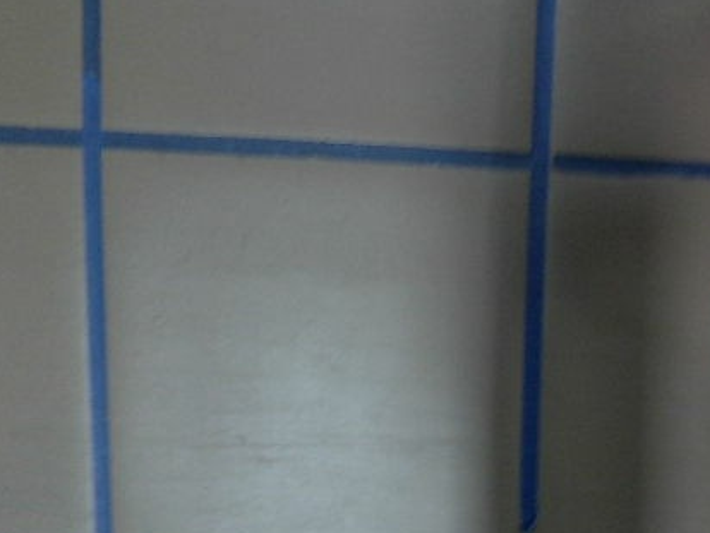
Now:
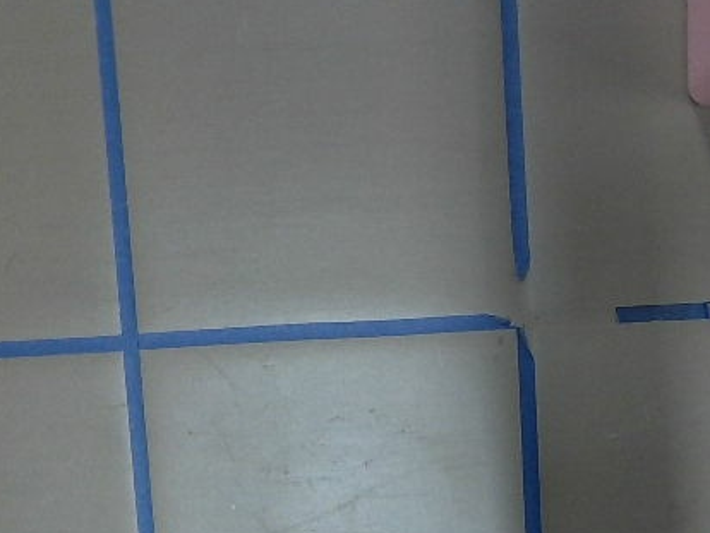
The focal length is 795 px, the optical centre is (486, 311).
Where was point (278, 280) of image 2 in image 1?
[267, 513]
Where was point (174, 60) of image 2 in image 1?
[170, 275]
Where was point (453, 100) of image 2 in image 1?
[470, 344]
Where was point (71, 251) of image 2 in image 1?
[46, 464]
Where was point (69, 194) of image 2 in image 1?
[48, 405]
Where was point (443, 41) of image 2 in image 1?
[465, 282]
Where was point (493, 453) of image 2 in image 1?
out of view
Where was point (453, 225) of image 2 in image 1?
[458, 473]
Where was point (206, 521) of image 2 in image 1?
out of view
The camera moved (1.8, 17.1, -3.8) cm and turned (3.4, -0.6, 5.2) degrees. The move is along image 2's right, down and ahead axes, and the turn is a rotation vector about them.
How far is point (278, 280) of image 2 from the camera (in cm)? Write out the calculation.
Same point in image 1: (267, 513)
Lens distortion: small
Corrected for the turn = (267, 513) rotated by (-3.4, 0.6, -5.2) degrees = (294, 582)
Parallax in y = 582 - 280 = 302 px
Pixels from centre = 582 - 311 = 271 px
Depth = (focal length · move down - pixels from centre · move ahead) / parallax = (795 · 17.1 - 271 · (-3.8)) / 302 = (13594.5 - (-1029.8)) / 302 = 14624.3 / 302 = 48.4 cm
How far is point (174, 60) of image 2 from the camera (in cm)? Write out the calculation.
Same point in image 1: (170, 275)
Lens distortion: small
Corrected for the turn = (170, 275) rotated by (-3.4, 0.6, -5.2) degrees = (180, 350)
Parallax in y = 350 - 60 = 290 px
Pixels from centre = 350 - 311 = 39 px
Depth = (focal length · move down - pixels from centre · move ahead) / parallax = (795 · 17.1 - 39 · (-3.8)) / 290 = (13594.5 - (-148.2)) / 290 = 13742.7 / 290 = 47.4 cm
